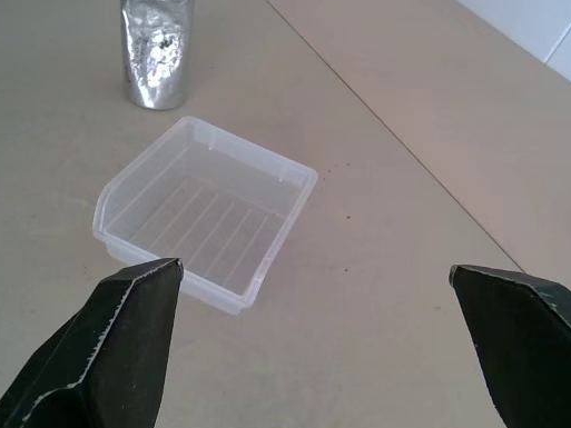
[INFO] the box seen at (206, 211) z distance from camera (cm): 31.3
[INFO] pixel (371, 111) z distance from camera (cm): 46.3
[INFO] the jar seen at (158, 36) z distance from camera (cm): 32.8
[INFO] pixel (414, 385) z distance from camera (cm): 25.4
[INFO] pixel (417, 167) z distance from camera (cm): 41.2
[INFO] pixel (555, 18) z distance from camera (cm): 68.2
